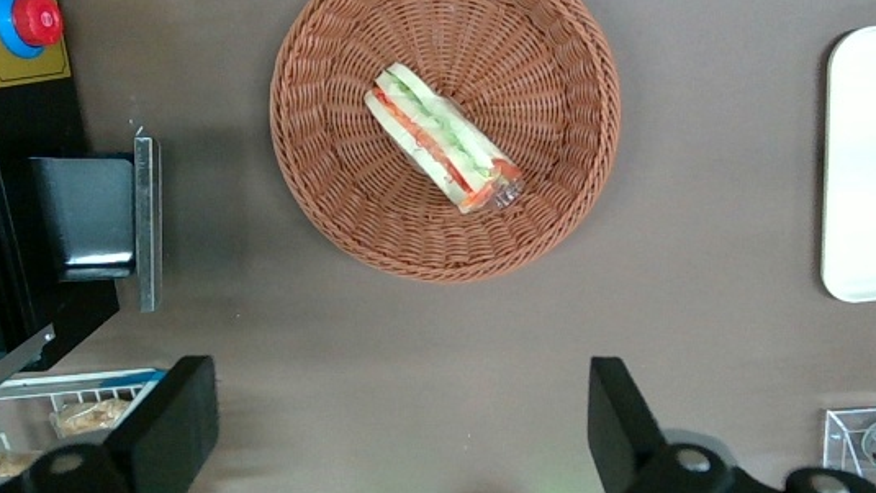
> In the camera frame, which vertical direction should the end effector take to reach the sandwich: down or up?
up
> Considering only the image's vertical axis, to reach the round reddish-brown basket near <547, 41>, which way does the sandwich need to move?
up
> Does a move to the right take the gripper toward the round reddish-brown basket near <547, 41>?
yes
